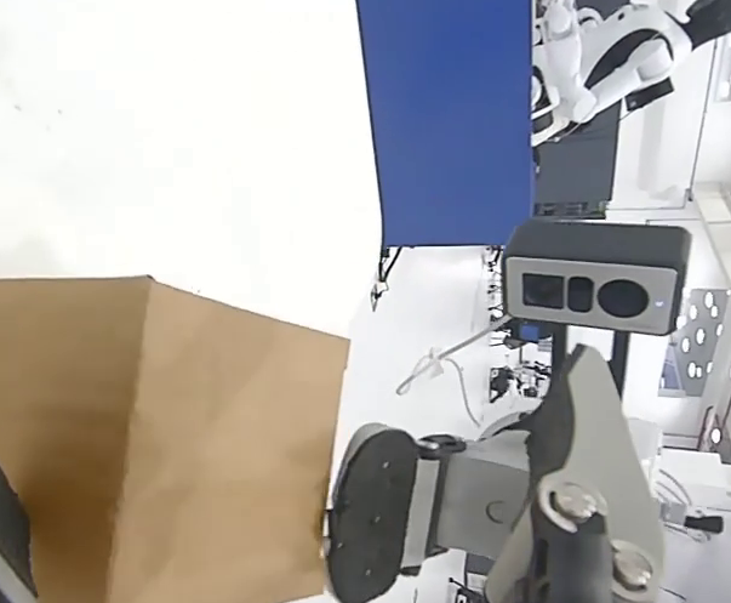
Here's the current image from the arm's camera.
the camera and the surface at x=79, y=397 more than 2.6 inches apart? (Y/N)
Y
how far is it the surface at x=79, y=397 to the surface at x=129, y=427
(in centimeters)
1.4 centimeters
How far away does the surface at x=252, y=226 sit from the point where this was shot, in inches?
13.4 inches
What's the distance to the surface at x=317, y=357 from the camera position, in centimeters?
17.4 centimeters
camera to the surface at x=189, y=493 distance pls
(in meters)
0.128 meters
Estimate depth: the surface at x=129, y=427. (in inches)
4.3 inches
